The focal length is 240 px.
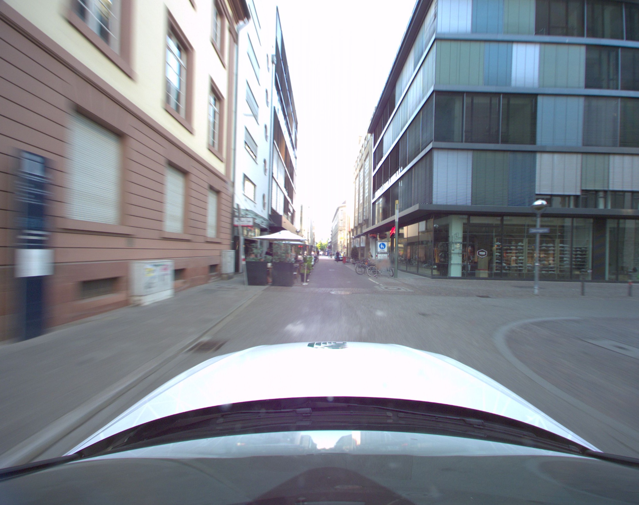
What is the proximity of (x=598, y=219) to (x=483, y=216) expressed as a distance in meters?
6.78

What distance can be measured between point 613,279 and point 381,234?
1638 centimetres

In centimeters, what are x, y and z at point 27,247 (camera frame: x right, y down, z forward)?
(-478, -5, 386)

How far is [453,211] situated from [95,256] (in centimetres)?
1484

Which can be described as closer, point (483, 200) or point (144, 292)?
point (144, 292)

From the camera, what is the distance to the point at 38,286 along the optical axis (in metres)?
3.78

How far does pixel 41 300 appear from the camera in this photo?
12.4ft

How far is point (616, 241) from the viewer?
621 inches

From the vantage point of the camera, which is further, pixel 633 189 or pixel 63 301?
pixel 633 189

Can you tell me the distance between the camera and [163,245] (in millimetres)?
7169

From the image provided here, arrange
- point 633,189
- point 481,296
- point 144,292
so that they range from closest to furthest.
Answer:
point 144,292 → point 481,296 → point 633,189

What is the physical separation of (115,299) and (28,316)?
1822 mm

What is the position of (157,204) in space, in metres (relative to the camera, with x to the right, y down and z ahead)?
(-4.75, -1.31, 6.81)

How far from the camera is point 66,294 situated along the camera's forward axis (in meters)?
4.39

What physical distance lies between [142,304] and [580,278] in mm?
21537

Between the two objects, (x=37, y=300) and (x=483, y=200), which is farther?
(x=483, y=200)

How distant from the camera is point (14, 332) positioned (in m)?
3.65

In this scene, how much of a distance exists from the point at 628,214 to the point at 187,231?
2233cm

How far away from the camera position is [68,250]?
4465 millimetres

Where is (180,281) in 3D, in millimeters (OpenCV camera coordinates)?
(-4861, 1015, 8072)

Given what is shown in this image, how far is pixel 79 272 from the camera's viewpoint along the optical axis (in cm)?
463

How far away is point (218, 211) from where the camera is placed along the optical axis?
11.2 metres

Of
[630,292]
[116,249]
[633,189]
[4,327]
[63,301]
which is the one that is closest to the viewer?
[4,327]
